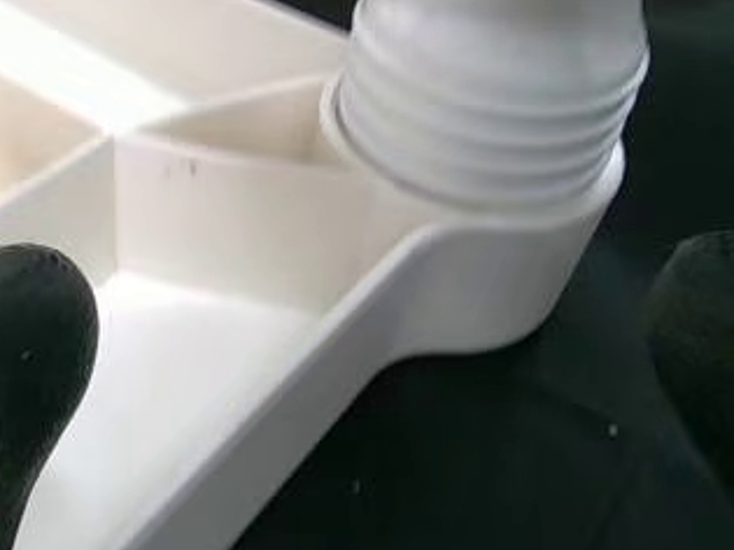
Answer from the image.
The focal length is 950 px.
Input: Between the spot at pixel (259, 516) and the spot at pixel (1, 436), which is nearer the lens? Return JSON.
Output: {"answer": "spot at pixel (1, 436)"}
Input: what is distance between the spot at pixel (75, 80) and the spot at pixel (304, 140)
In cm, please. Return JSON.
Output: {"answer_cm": 7.5}
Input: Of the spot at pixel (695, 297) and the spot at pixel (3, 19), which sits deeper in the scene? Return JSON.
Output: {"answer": "spot at pixel (3, 19)"}
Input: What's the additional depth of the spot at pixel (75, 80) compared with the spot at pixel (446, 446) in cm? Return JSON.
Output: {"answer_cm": 5.0}
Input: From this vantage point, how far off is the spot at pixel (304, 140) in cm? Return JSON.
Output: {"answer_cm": 19.0}
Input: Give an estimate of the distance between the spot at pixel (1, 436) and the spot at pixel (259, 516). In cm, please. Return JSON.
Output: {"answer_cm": 9.8}
